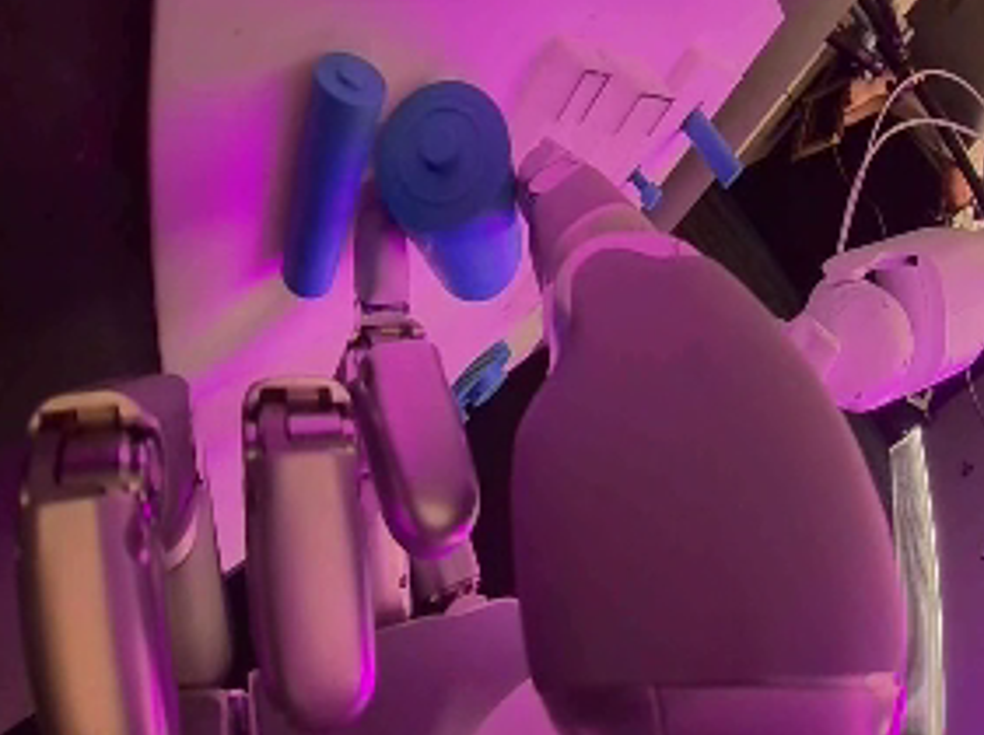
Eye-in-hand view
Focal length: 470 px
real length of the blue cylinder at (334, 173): 5.0 cm.
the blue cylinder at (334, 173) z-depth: 8.9 cm.
